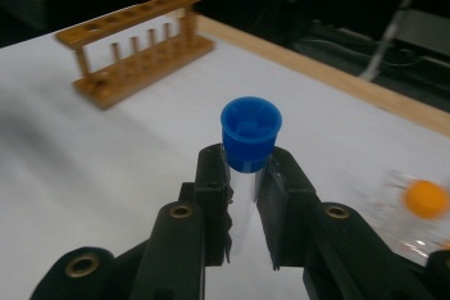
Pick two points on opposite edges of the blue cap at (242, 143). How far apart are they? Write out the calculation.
Real size ≈ 2.1 cm
Endpoints: (234, 168), (258, 98)
Apparent size = sqrt((258 - 234)^2 + (168 - 98)^2) = 74 px
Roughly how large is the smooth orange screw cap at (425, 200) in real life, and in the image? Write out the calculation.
Real size ≈ 2.2 cm
Endpoints: (413, 213), (440, 186)
Apparent size = sqrt((440 - 413)^2 + (213 - 186)^2) = 38 px
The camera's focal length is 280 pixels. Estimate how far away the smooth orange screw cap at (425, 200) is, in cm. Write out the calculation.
Distance from the camera = focal length * real size / apparent size = 280 * 2.2 / 38 = 16.2 cm
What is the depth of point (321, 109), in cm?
40.3
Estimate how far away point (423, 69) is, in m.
1.705
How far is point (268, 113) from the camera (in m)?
0.071
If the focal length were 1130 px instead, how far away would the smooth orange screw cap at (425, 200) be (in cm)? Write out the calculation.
Distance from the camera = focal length * real size / apparent size = 1130 * 2.2 / 38 = 65.4 cm
